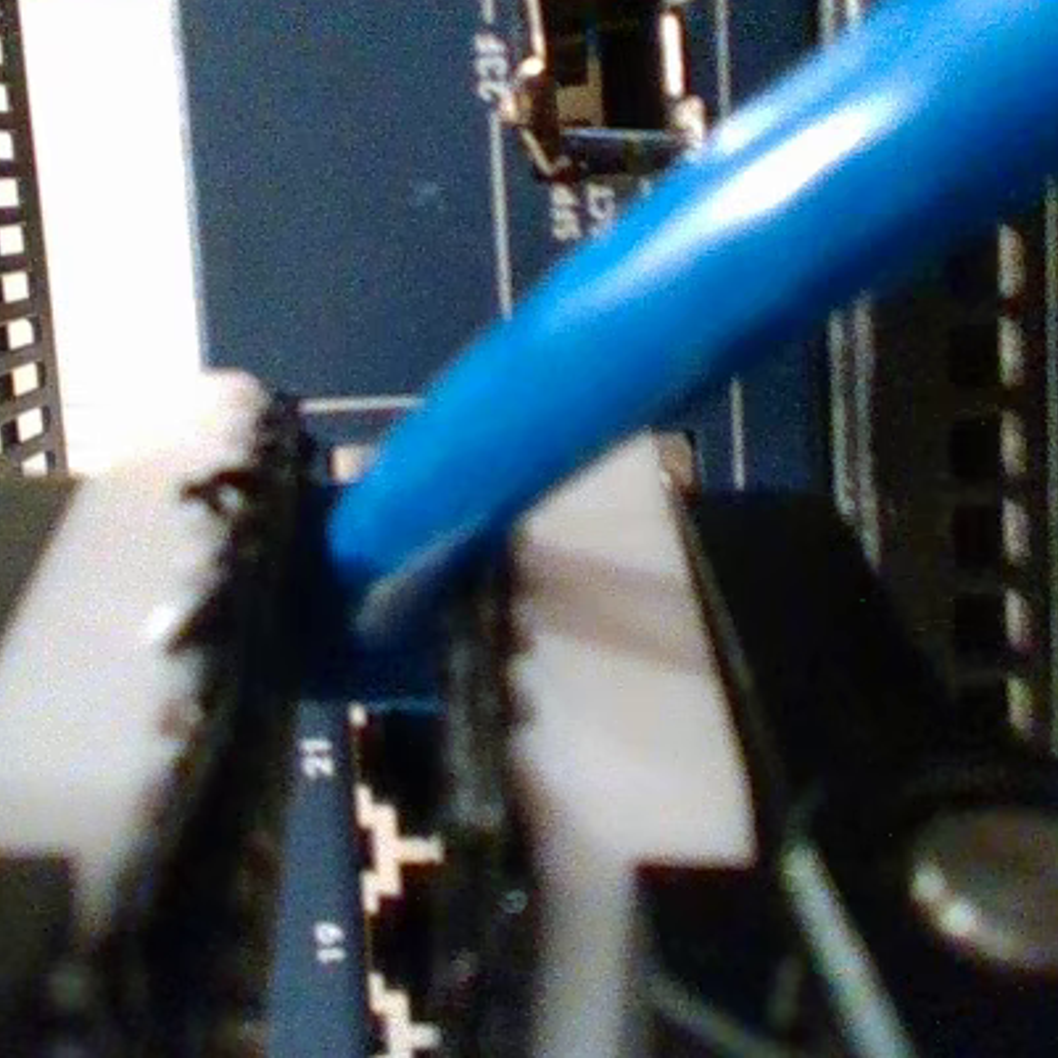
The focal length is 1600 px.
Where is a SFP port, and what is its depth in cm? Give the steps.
Pixel: (602, 101)
Edge pixels: (523, 60), (684, 45)
Size in the image = sqrt((684 - 523)^2 + (60 - 45)^2) = 162 px
Physical size: about 1.1 cm
Depth = focal length * physical size / size in the image = 1600 * 1.1 / 162 = 10.9 cm
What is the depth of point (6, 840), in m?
0.064
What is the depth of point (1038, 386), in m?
0.104
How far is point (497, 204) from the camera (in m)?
0.118
